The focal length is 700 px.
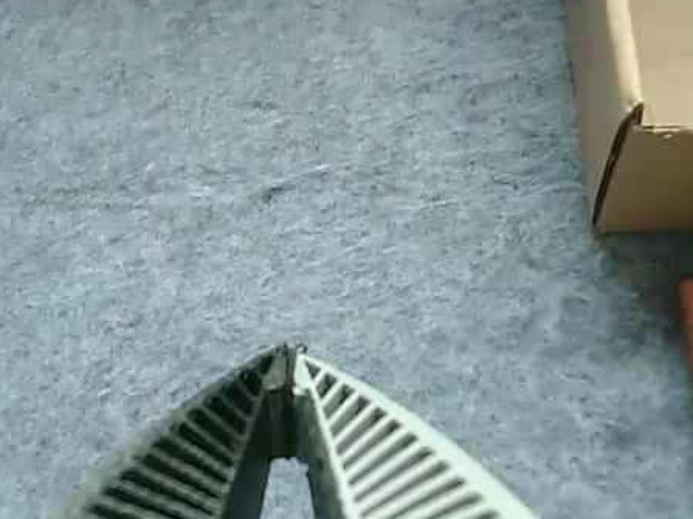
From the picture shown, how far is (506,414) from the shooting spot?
0.17m

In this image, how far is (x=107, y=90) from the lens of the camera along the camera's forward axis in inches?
9.82

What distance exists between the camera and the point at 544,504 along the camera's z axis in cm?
16.3

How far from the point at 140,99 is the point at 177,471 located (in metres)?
0.18

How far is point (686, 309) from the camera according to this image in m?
0.17

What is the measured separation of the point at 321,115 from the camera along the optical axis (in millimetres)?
225

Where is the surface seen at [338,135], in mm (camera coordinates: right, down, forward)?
(-2, -39, 220)

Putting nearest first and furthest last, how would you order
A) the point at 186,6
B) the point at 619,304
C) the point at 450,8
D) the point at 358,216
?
the point at 619,304, the point at 358,216, the point at 450,8, the point at 186,6

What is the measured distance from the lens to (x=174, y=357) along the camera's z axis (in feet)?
0.65

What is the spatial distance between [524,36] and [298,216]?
0.302 feet

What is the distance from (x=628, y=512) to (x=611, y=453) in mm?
13

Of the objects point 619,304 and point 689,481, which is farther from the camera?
point 619,304

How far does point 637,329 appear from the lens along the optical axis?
6.92 inches

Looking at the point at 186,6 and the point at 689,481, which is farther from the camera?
the point at 186,6

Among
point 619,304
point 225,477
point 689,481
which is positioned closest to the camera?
point 225,477

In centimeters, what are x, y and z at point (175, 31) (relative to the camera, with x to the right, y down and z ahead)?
(-6.2, -8.3, 25.5)

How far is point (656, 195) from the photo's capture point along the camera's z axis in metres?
0.17

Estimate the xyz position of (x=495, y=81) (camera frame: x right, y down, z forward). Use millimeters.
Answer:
(46, -55, 217)

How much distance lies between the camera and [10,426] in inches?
7.82

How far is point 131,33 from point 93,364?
0.422 ft

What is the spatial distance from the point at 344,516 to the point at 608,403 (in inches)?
3.94

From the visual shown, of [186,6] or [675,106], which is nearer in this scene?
[675,106]

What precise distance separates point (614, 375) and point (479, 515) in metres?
0.10
